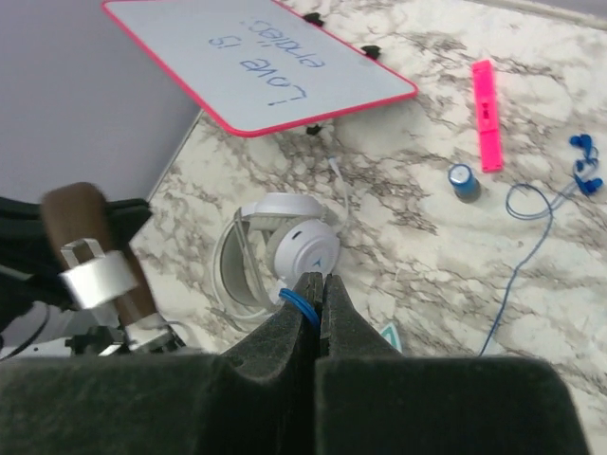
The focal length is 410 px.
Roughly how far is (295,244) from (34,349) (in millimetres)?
408

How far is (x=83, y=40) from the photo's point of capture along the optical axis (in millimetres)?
708

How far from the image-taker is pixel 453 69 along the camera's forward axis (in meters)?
0.580

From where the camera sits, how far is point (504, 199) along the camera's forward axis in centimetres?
49.8

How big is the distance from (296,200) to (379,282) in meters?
0.161

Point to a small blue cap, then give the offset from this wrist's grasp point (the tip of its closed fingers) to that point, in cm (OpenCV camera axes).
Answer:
[461, 180], offset (17.8, -7.5, 32.0)

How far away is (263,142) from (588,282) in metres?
0.543

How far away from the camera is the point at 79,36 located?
0.702 metres

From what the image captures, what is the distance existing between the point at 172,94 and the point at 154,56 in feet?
1.072

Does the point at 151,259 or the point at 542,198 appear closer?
the point at 542,198

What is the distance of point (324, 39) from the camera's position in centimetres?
67.5

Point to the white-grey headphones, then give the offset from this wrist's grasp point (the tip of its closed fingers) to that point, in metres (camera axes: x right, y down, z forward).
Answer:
(288, 248), offset (-0.026, 0.008, 0.386)

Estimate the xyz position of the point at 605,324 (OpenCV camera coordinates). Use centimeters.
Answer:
(32.4, 10.4, 41.0)

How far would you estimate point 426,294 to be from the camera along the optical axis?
522mm

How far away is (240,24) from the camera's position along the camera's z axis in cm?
66.4

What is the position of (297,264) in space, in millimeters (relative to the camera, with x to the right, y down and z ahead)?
(-7, 48, 536)

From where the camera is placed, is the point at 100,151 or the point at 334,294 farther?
the point at 100,151

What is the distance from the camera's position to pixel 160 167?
912 millimetres

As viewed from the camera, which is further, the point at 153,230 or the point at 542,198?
the point at 153,230
